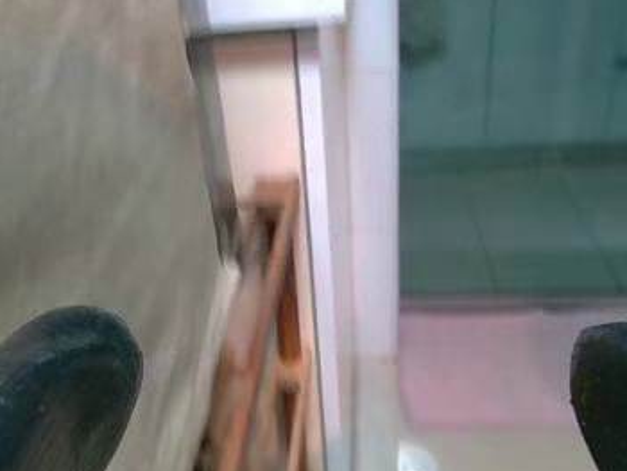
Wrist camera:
The estimated depth of the spot at (296, 282) from the camera is 657 millimeters.
The Euclidean distance from the spot at (108, 144) to the spot at (296, 282) measures 433 millimeters.
A string stretched from the spot at (240, 6) to the spot at (271, 171) would measure 139 millimeters.
The spot at (271, 171) sits 614 millimeters from the camera.
The depth gap between the spot at (108, 144) and the farther spot at (395, 307) is 1023 millimeters.
The distance between the camera and the spot at (335, 445) comes out to 778 millimeters.
The distance between the lens and the spot at (599, 342) is 96 millimeters.
